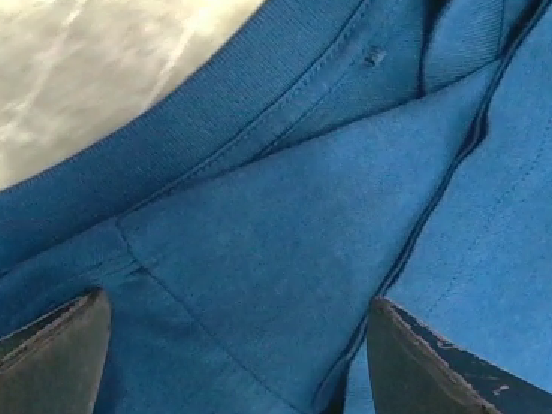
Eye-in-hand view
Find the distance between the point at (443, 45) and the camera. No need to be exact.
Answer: 160 mm
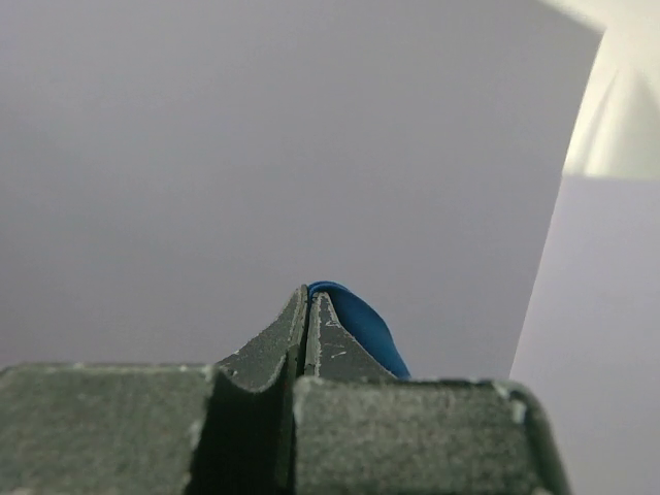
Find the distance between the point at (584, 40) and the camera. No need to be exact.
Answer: 900 mm
